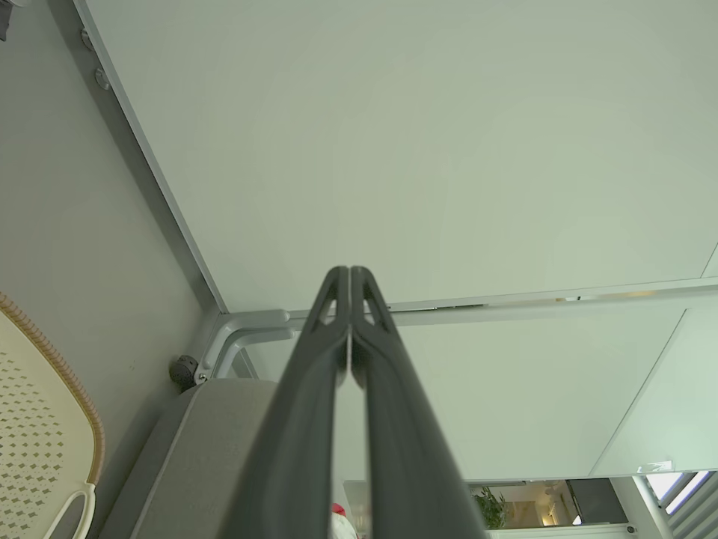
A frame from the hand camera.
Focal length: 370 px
Prompt: What's the distance from my viewpoint to the spot at column 551, row 407?
(A) 1132 mm (B) 670 mm
Response: (A) 1132 mm

Prompt: Estimate the distance from the camera to the spot at column 452, row 248.
(A) 396 mm (B) 794 mm (C) 198 mm (D) 98 mm
Response: (B) 794 mm

Prompt: how far away is the spot at column 284, row 68 from the camera in this shot
(A) 578 mm (B) 1208 mm
Response: (A) 578 mm

Prompt: distance from camera to the spot at column 74, row 286?
(A) 279 mm (B) 558 mm
Response: (B) 558 mm

Prompt: I'm trying to figure out if the spot at column 658, row 411 or the spot at column 325, row 126 is closer to the camera. Which?
(A) the spot at column 658, row 411 (B) the spot at column 325, row 126
Response: (B) the spot at column 325, row 126

Prompt: How far from the camera would you say the spot at column 671, row 113 is?
(A) 609 mm (B) 309 mm
Response: (A) 609 mm

